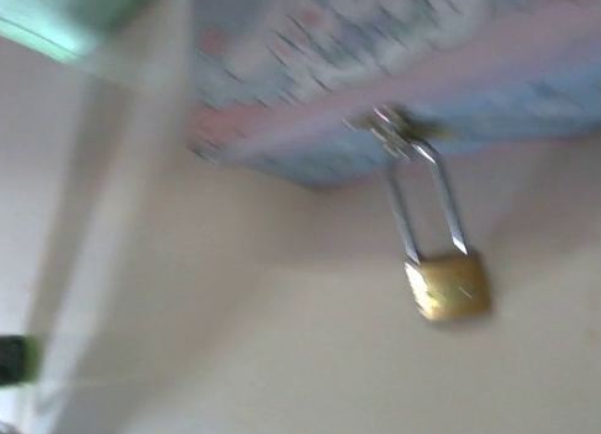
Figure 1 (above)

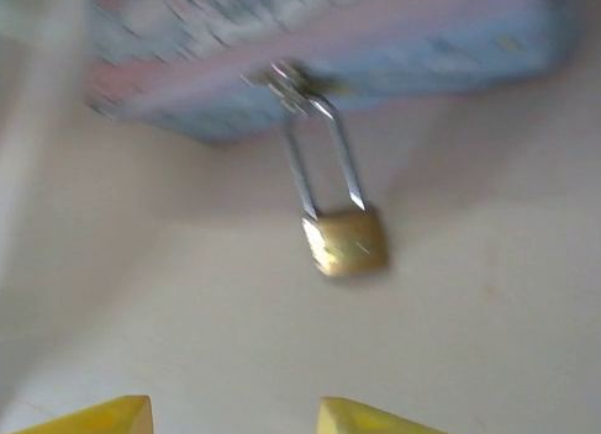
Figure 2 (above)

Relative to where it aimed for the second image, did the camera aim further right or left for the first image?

left

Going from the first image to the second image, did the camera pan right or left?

right

